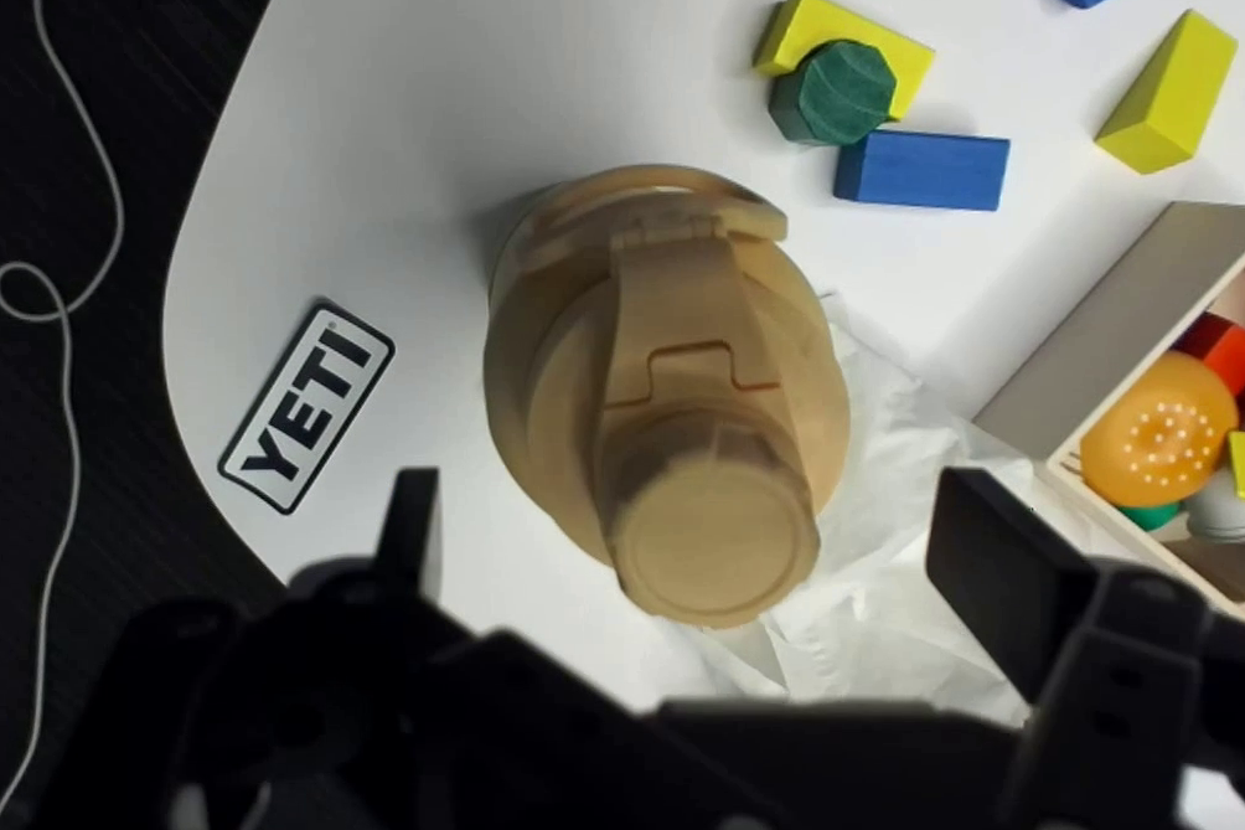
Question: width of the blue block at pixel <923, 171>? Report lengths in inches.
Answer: 1.2 in

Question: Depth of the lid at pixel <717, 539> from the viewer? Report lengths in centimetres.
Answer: 16.5 cm

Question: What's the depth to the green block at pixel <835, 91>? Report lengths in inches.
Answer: 14.1 in

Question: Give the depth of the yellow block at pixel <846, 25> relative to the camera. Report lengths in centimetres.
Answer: 36.2 cm

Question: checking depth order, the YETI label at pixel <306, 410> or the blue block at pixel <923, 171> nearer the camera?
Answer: The blue block

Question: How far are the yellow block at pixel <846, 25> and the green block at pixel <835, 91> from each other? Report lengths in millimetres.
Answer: 28 mm

